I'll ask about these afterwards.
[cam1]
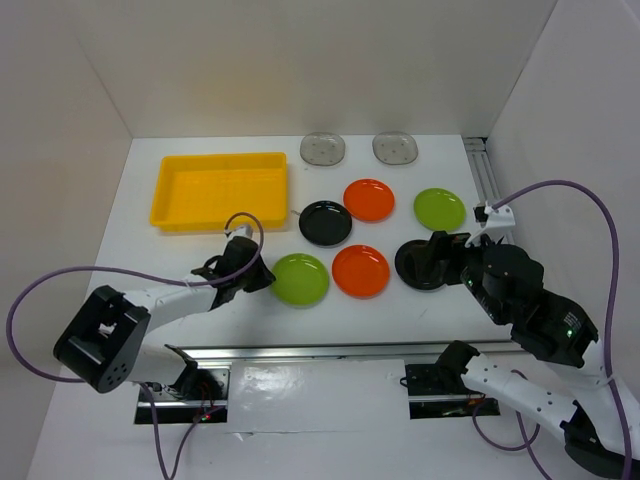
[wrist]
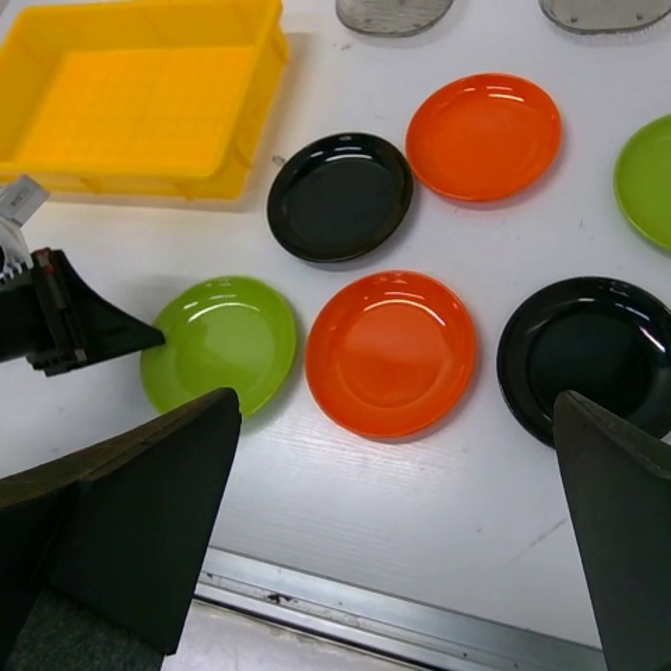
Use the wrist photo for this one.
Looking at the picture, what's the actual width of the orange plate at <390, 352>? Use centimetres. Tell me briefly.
My estimate is 15.0 cm.
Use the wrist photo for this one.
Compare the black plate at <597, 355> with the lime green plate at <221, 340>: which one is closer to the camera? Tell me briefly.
Looks like the black plate.
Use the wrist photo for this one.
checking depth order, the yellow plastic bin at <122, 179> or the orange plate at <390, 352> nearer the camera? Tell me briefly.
The orange plate is nearer.
